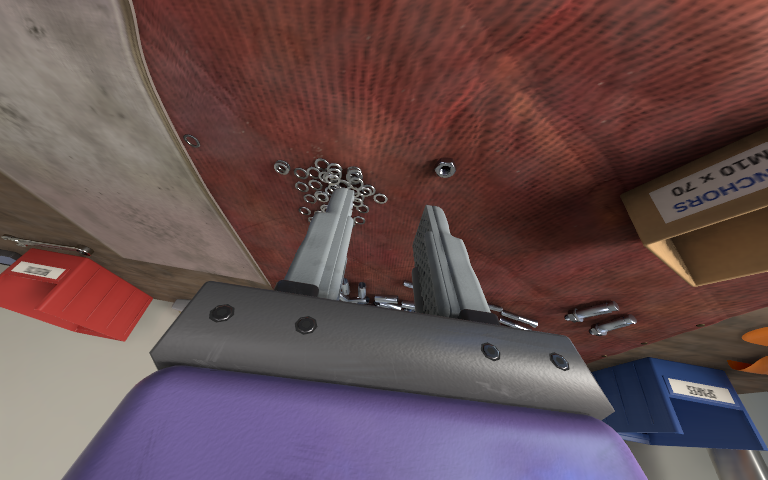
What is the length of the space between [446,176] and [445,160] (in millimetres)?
16

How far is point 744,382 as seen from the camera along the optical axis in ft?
1.836

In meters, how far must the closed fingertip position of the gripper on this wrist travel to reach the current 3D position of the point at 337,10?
0.134

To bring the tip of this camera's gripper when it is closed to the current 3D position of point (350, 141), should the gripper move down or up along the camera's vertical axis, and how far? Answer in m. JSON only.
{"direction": "up", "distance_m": 0.076}

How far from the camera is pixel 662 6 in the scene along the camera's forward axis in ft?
0.471

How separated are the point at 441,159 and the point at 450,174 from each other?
0.016 m

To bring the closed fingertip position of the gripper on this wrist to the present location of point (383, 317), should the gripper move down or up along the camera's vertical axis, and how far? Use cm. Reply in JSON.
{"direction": "down", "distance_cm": 3.1}

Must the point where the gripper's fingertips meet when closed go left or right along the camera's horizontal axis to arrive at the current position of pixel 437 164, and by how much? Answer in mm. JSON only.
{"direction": "right", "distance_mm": 47}

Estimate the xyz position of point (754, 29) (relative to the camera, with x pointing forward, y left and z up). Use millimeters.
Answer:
(144, -197, 112)

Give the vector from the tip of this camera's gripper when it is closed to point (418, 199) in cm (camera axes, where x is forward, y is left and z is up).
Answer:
(13.3, -3.6, 3.1)

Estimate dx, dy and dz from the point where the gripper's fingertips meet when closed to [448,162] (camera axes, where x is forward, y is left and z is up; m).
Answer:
(0.081, -0.055, 0.055)

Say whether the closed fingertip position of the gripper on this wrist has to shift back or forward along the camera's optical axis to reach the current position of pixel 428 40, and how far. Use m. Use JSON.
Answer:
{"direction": "forward", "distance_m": 0.019}

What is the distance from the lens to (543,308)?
1.436ft

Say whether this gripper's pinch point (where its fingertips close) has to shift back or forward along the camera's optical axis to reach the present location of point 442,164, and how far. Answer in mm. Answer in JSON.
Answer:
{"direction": "forward", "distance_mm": 83}

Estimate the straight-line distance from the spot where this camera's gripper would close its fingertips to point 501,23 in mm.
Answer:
135

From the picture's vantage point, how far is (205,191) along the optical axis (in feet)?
1.087

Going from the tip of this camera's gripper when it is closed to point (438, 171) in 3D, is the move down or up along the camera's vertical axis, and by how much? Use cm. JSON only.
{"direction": "up", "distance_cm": 4.9}

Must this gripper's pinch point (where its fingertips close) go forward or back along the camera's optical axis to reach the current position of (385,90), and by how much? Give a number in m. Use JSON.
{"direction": "forward", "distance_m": 0.049}

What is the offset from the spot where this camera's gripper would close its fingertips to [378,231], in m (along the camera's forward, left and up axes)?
(0.191, 0.008, -0.001)

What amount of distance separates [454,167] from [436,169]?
1.5 cm
